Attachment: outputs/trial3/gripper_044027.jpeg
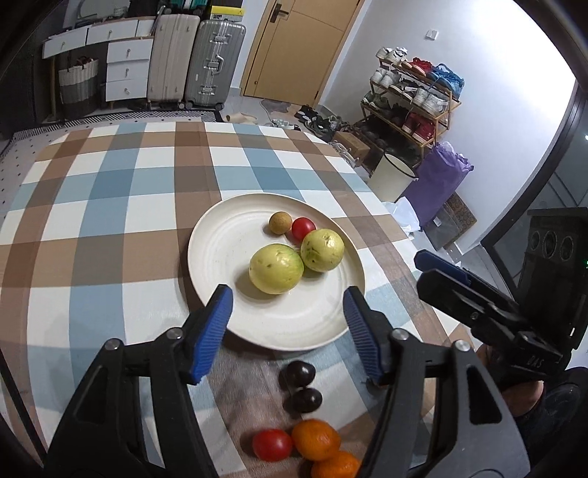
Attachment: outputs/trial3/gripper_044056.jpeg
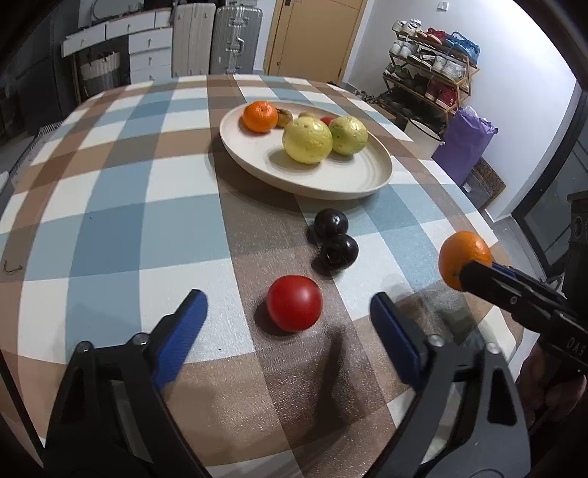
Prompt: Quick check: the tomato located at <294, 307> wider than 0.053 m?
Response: nope

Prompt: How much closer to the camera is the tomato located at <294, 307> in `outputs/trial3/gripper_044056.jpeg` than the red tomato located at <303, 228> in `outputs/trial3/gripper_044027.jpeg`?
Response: 0.18 m

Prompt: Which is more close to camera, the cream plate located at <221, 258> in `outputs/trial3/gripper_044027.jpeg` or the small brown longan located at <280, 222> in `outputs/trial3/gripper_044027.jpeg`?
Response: the cream plate

